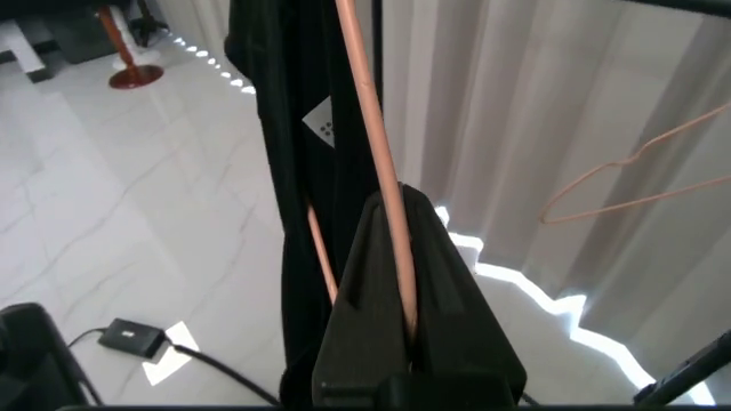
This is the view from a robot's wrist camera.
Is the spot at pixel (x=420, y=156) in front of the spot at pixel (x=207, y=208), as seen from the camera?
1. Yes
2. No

1. Yes

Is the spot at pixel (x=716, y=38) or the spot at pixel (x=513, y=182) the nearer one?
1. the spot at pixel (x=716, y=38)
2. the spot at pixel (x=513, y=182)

1. the spot at pixel (x=716, y=38)

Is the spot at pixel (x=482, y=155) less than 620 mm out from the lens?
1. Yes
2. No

2. No

